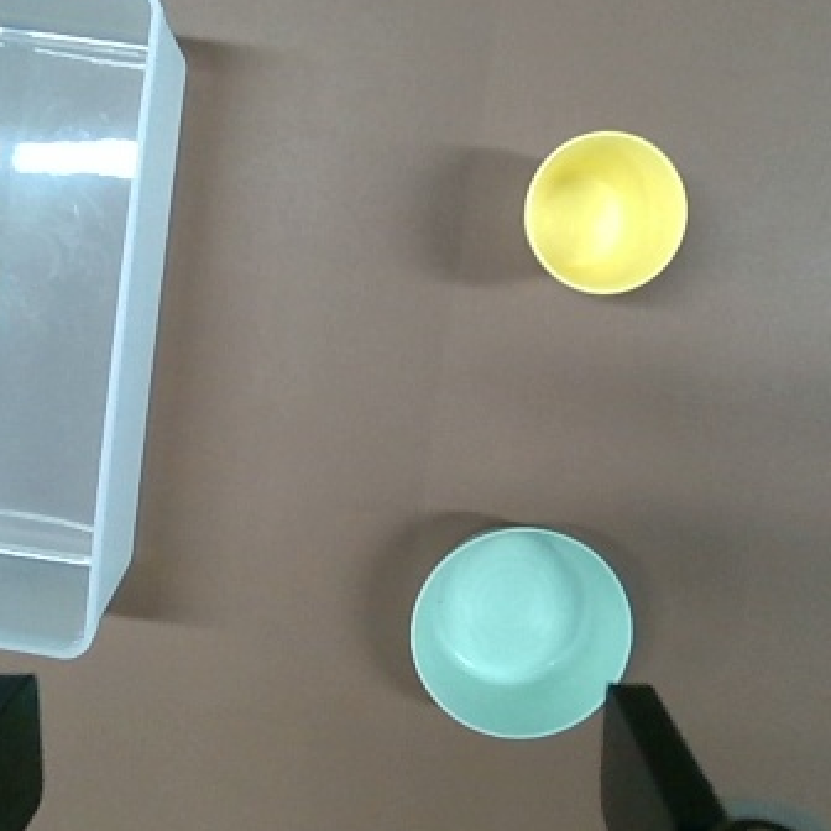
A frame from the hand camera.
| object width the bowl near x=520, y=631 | 13cm |
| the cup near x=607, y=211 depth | 53cm |
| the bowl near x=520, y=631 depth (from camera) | 57cm |
